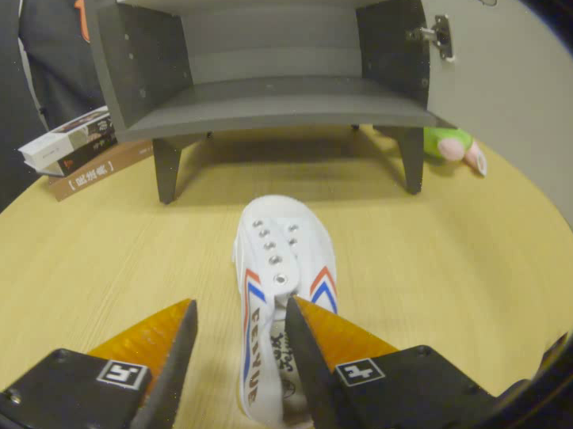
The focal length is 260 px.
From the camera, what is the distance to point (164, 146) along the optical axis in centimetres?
27.8

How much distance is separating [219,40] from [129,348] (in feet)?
1.754

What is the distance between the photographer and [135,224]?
0.286 meters

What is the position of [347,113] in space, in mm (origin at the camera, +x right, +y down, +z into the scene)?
(66, -114, 235)

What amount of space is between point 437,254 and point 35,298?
0.471 m

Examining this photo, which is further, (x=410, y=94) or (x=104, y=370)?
(x=410, y=94)

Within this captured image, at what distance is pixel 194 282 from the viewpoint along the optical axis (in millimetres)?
224

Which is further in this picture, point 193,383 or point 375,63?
point 375,63

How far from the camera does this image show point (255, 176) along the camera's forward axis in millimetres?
373

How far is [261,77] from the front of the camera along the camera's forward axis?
0.424 metres

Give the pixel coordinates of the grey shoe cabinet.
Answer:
[274, 104]

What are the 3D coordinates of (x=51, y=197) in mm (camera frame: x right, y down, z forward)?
(-456, -32, 343)

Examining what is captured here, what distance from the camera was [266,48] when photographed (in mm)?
390

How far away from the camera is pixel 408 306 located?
0.200m

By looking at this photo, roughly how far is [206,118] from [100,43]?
0.165 meters

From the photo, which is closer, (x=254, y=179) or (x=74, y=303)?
(x=74, y=303)

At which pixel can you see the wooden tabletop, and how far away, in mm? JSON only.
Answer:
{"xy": [76, 262], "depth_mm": 226}

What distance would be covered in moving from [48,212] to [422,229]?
58.2cm

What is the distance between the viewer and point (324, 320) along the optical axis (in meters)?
0.121

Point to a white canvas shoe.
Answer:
(286,246)
